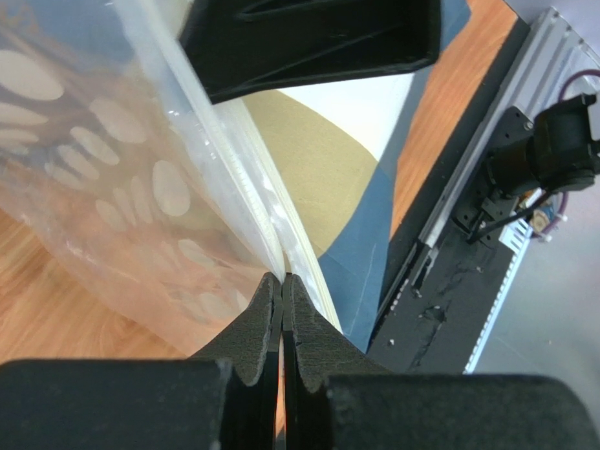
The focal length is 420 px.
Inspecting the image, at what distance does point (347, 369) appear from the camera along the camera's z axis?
7.6 centimetres

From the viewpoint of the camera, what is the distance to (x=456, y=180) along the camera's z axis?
526 mm

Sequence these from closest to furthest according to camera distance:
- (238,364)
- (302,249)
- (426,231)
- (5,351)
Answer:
(238,364) → (302,249) → (5,351) → (426,231)

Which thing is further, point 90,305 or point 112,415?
point 90,305

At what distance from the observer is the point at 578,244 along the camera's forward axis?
1.922 ft

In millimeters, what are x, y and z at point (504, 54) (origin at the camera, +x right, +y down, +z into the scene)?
(289, -241, 605)

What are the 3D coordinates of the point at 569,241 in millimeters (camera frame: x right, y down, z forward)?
(367, 23, 580)

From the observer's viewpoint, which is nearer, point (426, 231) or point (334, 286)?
point (334, 286)

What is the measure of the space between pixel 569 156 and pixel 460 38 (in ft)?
0.79

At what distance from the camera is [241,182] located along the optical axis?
0.417 feet

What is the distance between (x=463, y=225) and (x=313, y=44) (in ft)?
1.43

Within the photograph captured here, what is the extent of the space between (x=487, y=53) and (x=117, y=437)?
67.2cm

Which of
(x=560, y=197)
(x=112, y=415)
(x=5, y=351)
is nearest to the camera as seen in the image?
(x=112, y=415)

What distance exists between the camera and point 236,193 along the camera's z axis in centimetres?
12.9

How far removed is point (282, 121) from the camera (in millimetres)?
298

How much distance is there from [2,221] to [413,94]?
36.2cm

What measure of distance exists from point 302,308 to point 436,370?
16.03 inches

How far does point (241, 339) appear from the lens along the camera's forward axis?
0.09 metres

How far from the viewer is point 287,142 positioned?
30.1 centimetres

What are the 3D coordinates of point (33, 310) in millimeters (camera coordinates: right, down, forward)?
(-219, 70, 332)

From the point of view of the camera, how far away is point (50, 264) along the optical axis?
34.3cm

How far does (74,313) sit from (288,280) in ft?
0.94

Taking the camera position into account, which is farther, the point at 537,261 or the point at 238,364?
the point at 537,261
